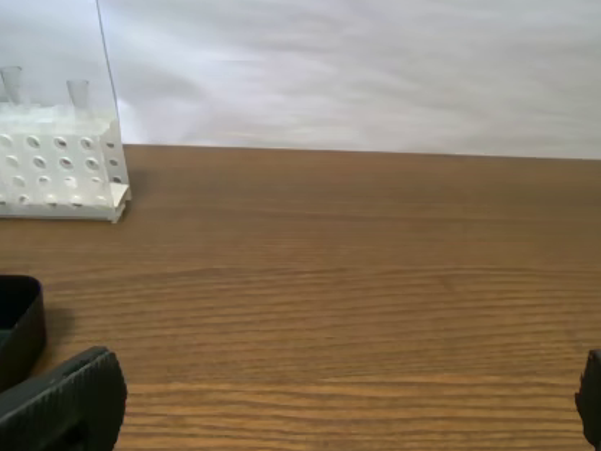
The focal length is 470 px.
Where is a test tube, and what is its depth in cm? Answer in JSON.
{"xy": [10, 74], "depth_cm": 49.6}
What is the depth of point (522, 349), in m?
0.347
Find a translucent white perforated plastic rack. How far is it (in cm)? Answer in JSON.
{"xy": [13, 162], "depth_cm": 40.6}
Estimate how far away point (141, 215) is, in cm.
45.8
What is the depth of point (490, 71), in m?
0.595
